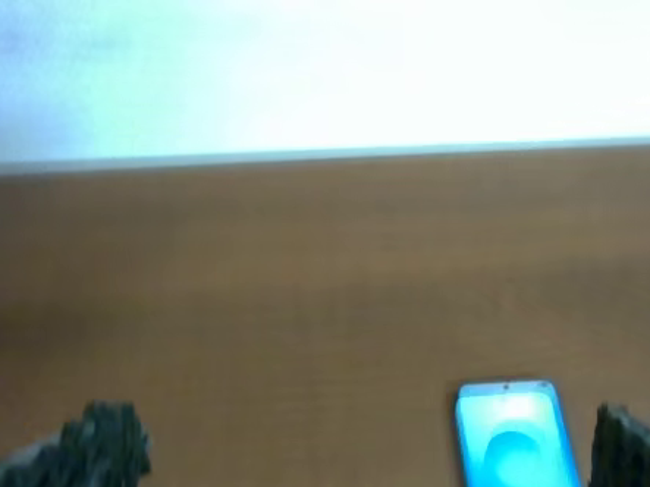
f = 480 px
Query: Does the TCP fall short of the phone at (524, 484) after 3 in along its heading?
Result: yep
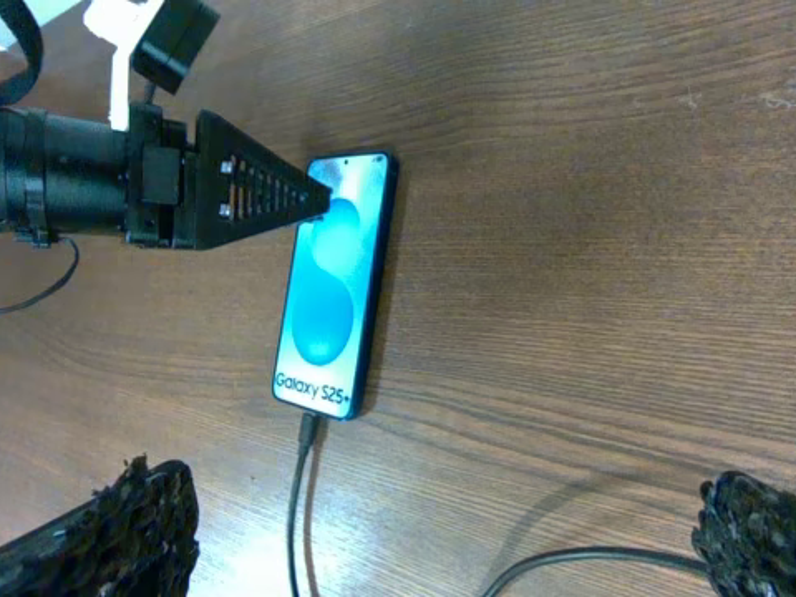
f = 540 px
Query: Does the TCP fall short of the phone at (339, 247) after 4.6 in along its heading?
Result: yep
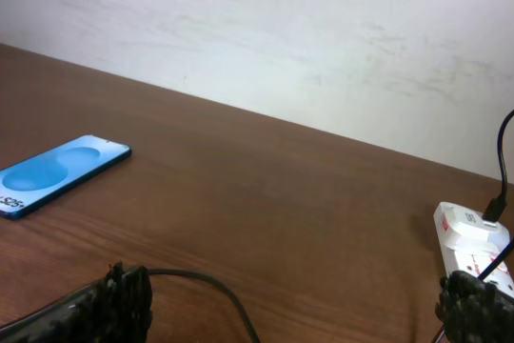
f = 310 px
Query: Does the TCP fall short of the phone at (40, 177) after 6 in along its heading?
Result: yep
